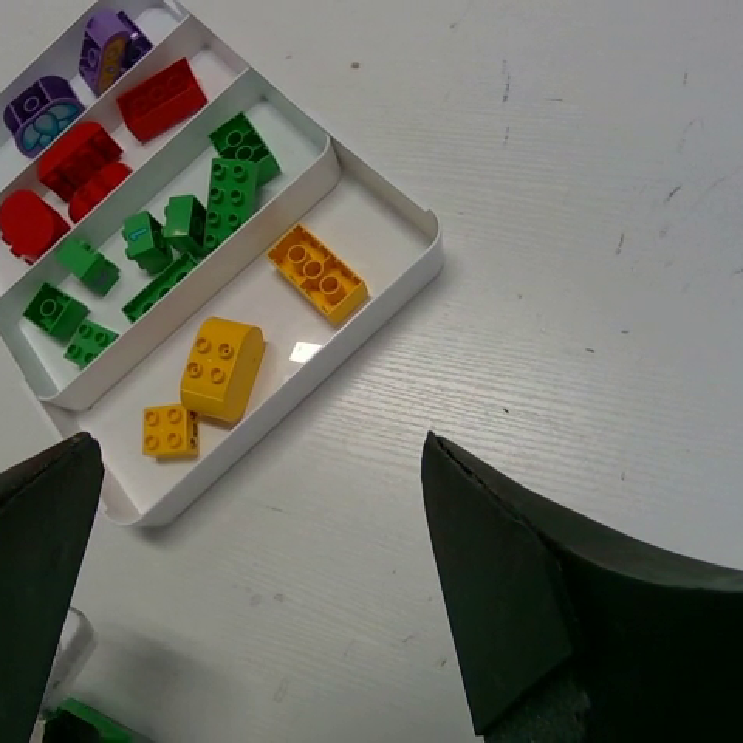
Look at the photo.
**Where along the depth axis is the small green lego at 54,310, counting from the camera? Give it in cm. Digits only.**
43.8

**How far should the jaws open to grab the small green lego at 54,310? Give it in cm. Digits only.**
4.0

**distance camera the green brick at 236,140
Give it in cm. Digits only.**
43.6

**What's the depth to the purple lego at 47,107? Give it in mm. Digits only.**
466

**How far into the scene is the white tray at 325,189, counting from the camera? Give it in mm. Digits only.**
417

